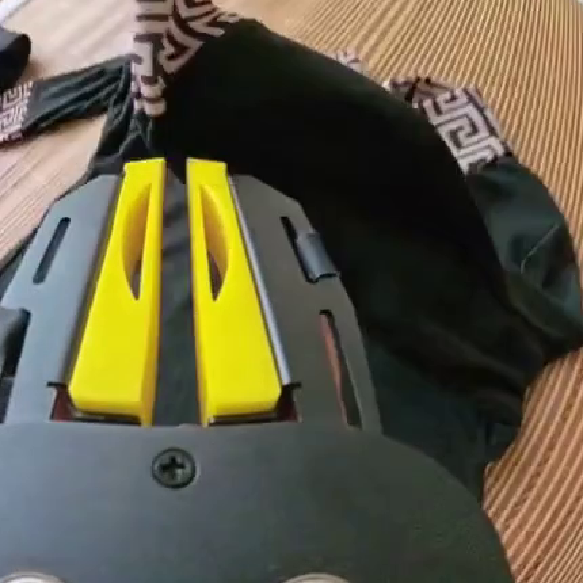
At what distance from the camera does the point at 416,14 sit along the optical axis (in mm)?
444

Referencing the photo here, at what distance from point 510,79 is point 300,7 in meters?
0.31

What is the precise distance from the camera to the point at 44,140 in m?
0.41

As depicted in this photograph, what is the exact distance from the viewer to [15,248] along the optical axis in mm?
341

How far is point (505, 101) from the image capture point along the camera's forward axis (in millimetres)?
393

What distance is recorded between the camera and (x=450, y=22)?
0.44 meters

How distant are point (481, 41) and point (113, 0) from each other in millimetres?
638

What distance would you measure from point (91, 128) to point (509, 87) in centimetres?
53.8

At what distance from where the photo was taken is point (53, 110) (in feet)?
1.35

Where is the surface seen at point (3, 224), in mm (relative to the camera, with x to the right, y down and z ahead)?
(-347, -64, 372)

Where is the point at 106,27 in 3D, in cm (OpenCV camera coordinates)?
(-29.7, -43.7, 48.0)

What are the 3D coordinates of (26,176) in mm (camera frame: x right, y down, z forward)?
(-337, -133, 392)

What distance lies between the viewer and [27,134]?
1.353 ft

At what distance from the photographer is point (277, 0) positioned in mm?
470

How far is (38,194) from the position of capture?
38.4 cm
